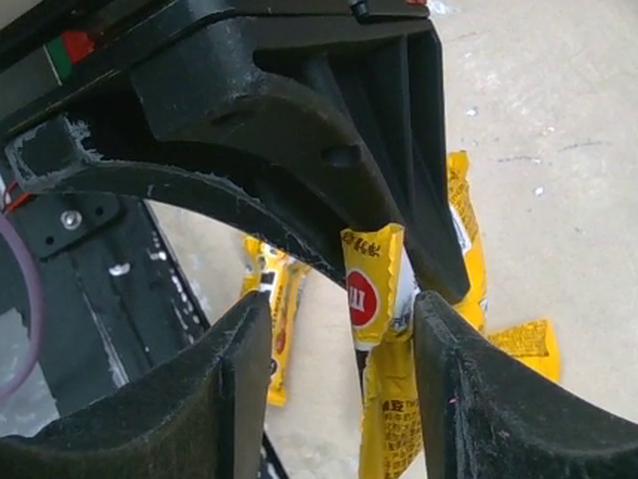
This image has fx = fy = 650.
Question: how about the spot at pixel (x=106, y=259), is it farther than 210 millimeters from the camera
[A] No [B] Yes
Answer: B

Question: how about the spot at pixel (x=504, y=214), is it farther than 200 millimeters from the camera
[A] Yes [B] No
Answer: A

Question: how about the spot at pixel (x=510, y=40), is it farther than 200 millimeters from the camera
[A] Yes [B] No
Answer: A

Question: how about the spot at pixel (x=482, y=217), is it farther than 700 millimeters from the camera
[A] Yes [B] No
Answer: B

